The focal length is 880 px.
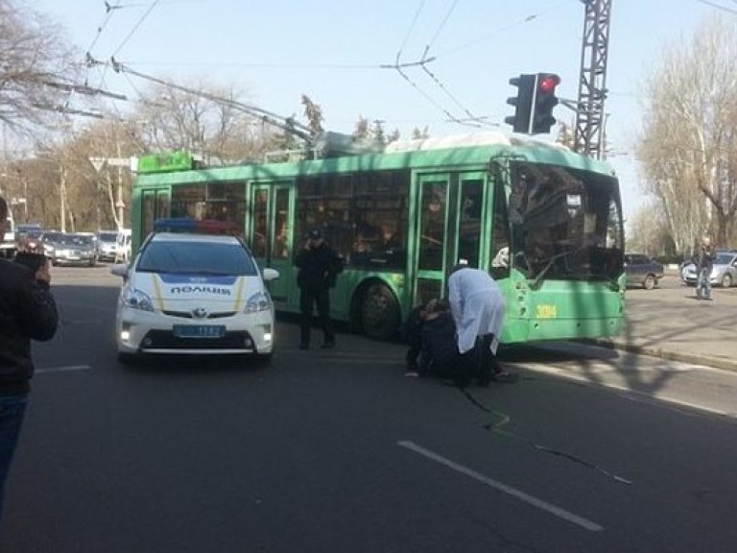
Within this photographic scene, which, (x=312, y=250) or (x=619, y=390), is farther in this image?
(x=312, y=250)

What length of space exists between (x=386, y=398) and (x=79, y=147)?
58.0m

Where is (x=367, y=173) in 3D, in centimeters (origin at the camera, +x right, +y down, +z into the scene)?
(-2, -168, 1427)

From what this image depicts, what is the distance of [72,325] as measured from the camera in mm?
14492

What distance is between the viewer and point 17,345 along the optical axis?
12.3 ft

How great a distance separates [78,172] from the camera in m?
72.8

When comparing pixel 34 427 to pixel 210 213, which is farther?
pixel 210 213

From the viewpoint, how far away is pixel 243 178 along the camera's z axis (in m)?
17.1

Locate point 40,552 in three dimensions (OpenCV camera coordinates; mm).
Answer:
(-1648, 1387, 4406)

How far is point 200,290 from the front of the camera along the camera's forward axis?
9.82m

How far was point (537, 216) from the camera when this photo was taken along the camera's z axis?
11.8m

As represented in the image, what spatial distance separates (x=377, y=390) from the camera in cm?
920

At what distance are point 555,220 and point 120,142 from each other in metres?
55.8

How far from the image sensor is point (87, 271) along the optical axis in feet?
122

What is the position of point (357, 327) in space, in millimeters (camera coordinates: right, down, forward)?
(-183, 853, 14555)

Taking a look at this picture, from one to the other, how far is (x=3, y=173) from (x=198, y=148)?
58.9 ft

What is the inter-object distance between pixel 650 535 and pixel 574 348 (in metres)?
9.96

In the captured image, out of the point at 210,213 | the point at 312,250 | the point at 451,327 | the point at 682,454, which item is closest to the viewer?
the point at 682,454

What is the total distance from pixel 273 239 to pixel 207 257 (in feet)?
17.4

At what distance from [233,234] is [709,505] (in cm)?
892

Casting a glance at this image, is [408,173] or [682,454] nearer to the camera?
[682,454]

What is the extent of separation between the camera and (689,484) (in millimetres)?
6086

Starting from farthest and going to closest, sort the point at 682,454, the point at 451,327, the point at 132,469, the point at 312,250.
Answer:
the point at 312,250, the point at 451,327, the point at 682,454, the point at 132,469
